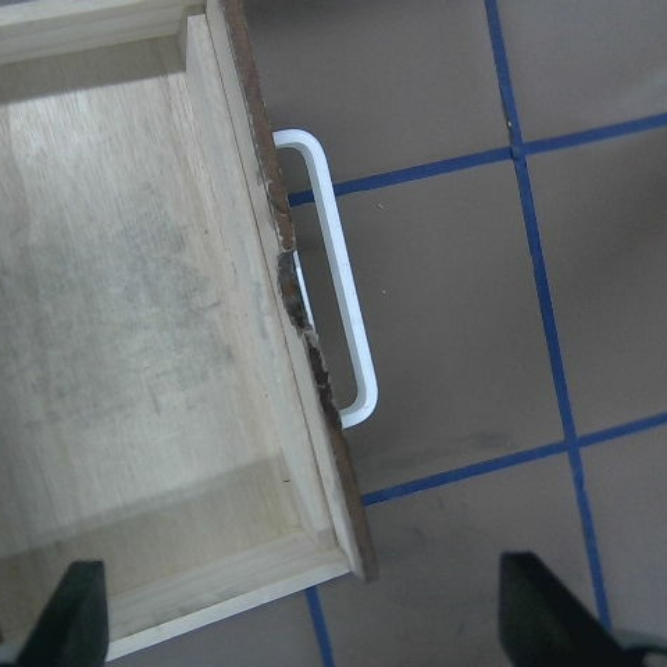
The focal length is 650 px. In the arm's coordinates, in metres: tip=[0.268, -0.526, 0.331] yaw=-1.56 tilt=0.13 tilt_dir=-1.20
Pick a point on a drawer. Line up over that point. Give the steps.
Drawer: pixel (70, 211)
Spot straight below the gripper: (227, 414)
Gap right in the image ≈ -0.084 m
Gap up in the image ≈ 0.117 m
Image right, in the arm's axes = (cos(yaw), sin(yaw)) = (cos(-1.56), sin(-1.56)) = (0.011, -1.000)
Image up, in the arm's axes = (-sin(yaw), cos(yaw)) = (1.000, 0.011)
Move = gap right × image right + gap up × image up = -0.084 × (0.011, -1.000) + 0.117 × (1.000, 0.011) = (0.116, 0.085) m
Target = tip + move = (0.268, -0.526) + (0.116, 0.085) = (0.384, -0.441) m
Distance to move = √(0.116² + 0.085²) = 0.144 m
Lined up before the move (within 0.02 m)? 0.144 ≥ 0.02, so no
